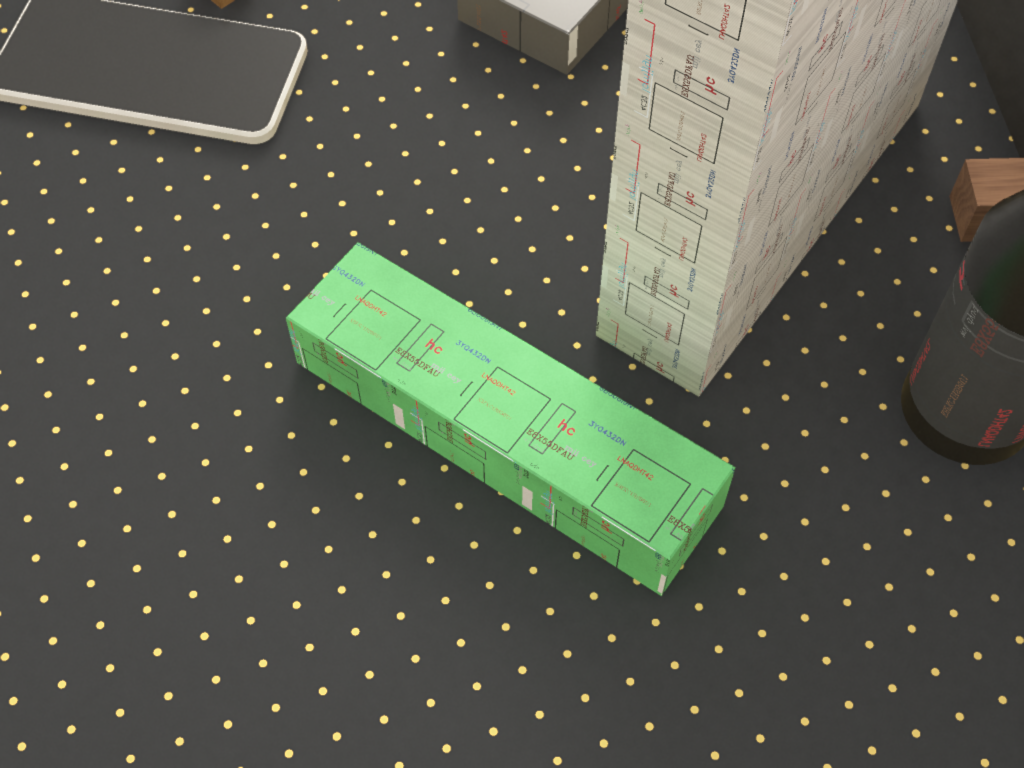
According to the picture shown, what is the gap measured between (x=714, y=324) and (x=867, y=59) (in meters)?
0.12

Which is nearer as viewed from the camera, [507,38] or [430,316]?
[430,316]

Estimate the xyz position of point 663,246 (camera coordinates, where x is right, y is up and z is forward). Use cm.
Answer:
(5.8, 5.3, 52.3)

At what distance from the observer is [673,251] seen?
0.52m

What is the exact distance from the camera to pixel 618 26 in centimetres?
70.3

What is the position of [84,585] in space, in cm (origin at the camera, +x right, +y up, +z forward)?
(-17.1, -8.1, 54.6)

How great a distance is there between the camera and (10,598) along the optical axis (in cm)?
54.3

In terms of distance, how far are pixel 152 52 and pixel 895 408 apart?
399 mm

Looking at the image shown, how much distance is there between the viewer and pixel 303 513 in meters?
0.56

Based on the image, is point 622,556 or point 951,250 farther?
point 951,250

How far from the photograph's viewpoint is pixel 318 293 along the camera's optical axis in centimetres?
57.3

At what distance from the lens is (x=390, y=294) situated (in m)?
0.57

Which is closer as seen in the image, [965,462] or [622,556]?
[622,556]

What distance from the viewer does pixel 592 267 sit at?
0.62m

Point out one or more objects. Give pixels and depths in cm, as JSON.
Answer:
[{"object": "cube", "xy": [983, 190], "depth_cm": 61.4}]

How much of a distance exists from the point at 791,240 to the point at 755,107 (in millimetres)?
154

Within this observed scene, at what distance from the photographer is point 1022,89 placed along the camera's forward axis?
0.65 m

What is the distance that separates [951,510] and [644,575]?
0.13m
